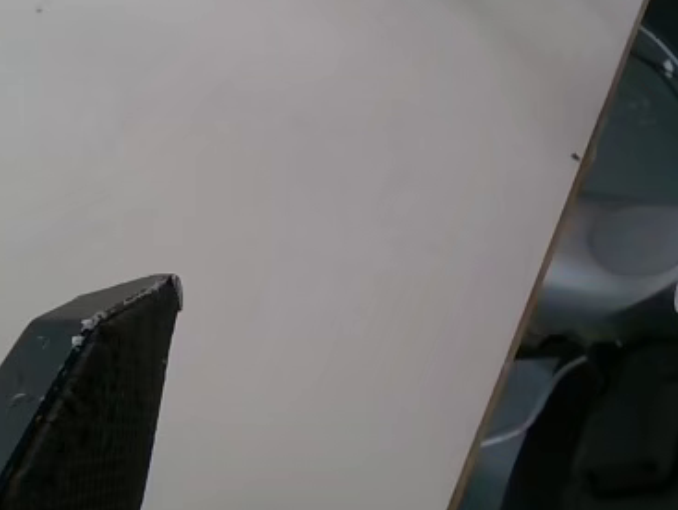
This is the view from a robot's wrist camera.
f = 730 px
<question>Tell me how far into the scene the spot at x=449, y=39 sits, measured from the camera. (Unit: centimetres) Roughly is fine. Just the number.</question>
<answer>23</answer>
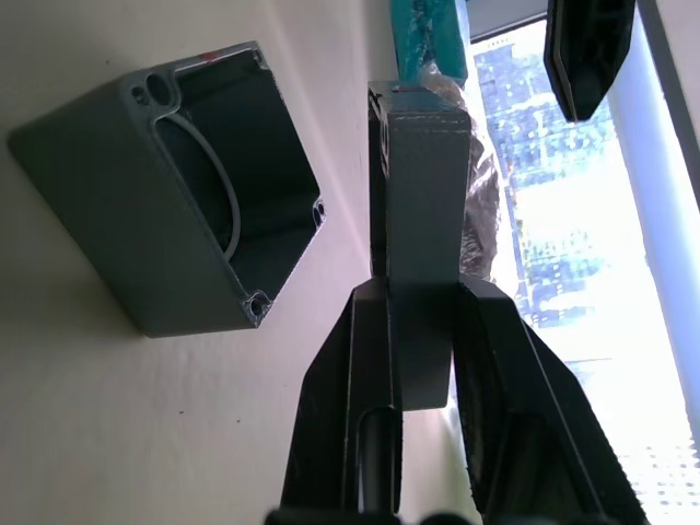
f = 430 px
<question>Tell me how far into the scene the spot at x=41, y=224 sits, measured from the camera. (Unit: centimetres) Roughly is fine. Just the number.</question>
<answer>10</answer>
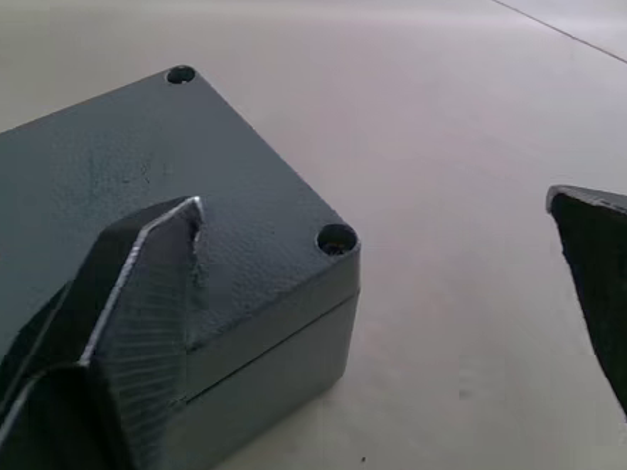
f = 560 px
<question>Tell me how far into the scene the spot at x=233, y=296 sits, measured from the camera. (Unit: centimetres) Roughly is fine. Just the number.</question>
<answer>10</answer>
